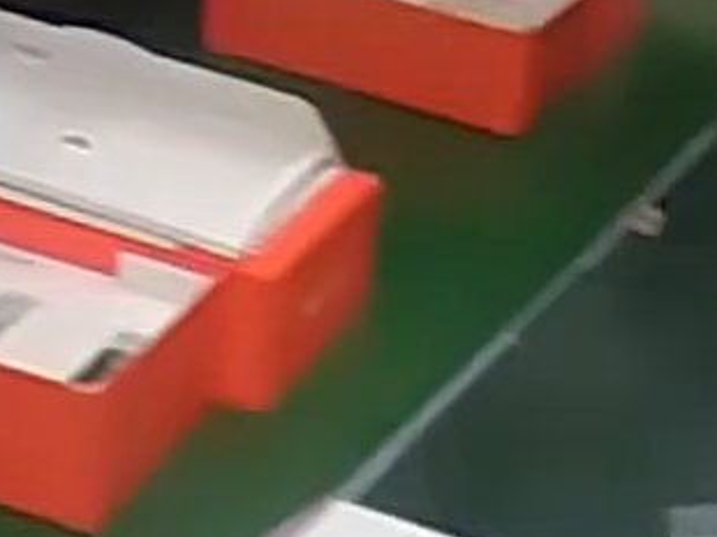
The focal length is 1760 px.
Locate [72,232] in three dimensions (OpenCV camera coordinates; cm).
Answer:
(-10.3, -1.3, 63.5)

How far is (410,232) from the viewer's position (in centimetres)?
86.5

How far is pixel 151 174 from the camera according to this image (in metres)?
0.644

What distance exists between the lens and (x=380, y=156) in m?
0.868

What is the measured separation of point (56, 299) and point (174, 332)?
0.179ft

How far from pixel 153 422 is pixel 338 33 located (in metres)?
0.335

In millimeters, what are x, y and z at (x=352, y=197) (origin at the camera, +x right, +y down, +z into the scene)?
(-2, -26, 652)

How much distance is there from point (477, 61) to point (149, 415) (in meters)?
0.322

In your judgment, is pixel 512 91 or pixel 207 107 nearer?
pixel 207 107

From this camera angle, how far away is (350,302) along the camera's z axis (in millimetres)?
666

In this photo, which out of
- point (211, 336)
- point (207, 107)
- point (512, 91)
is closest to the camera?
point (211, 336)

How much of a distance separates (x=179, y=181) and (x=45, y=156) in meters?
0.052

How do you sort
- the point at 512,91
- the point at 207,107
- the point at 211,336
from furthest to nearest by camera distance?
the point at 512,91 > the point at 207,107 > the point at 211,336

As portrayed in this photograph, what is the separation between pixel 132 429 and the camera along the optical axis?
1.870ft

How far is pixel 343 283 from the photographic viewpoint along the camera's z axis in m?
0.653

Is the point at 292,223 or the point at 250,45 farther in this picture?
the point at 250,45

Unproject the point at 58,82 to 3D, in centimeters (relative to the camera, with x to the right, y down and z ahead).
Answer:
(-11.3, -7.0, 66.5)

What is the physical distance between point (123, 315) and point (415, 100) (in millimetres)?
284

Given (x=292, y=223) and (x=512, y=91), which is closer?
(x=292, y=223)

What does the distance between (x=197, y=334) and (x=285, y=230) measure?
5.6cm

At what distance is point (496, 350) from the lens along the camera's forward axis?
25.98 inches

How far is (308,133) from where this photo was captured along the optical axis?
649 mm

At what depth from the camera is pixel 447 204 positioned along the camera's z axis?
2.838ft
